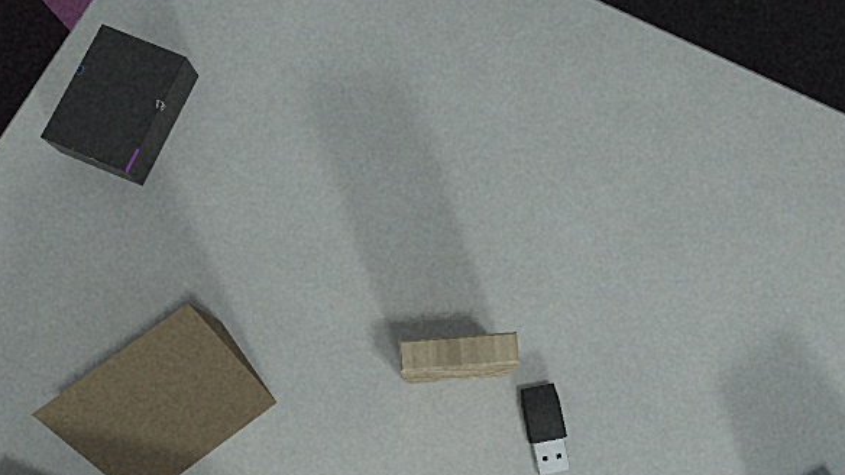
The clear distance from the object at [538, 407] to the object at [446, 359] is 7 mm.
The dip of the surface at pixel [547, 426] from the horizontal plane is 0°.
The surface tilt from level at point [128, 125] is 0°.
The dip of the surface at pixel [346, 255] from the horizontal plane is 0°.
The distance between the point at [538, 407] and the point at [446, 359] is 68 mm.
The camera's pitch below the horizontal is 77°.
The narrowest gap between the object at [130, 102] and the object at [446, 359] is 131 mm.
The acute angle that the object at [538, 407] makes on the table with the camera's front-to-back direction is 6°.
